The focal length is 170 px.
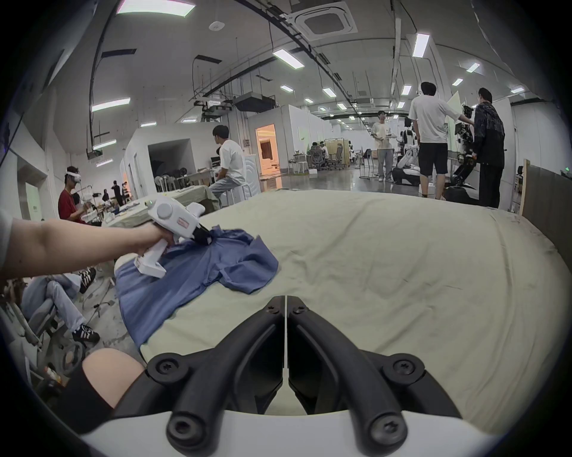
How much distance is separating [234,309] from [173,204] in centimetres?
27.8

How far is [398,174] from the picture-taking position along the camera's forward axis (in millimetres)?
3128

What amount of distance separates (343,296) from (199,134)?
8.196m

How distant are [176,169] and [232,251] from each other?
27.115ft

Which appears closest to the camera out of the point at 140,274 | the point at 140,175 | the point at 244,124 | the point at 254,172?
the point at 140,274

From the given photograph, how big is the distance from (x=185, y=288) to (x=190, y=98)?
8.387 meters

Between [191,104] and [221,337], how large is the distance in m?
8.468

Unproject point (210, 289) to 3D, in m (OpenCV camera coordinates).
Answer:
(-0.159, 0.128, 0.322)

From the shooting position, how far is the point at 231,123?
6.826 metres

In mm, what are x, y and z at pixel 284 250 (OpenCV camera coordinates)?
(-5, 57, 441)

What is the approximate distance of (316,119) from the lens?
7.045 meters

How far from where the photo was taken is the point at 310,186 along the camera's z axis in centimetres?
397.8

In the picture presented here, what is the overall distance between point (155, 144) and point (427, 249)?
305.47 inches

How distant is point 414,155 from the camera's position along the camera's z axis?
285.6 centimetres

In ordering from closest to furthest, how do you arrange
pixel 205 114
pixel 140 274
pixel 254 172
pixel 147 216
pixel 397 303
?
pixel 397 303 < pixel 140 274 < pixel 147 216 < pixel 254 172 < pixel 205 114

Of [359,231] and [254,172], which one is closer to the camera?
[359,231]

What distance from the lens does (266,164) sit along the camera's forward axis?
783.2cm

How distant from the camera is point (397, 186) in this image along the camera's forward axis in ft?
10.222

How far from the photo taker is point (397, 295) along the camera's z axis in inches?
9.52

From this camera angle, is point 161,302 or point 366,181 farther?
point 366,181

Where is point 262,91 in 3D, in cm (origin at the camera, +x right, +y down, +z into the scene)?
(-108.9, -650.3, 627.5)

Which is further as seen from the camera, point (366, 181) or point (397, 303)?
point (366, 181)

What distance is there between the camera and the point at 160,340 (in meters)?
0.195
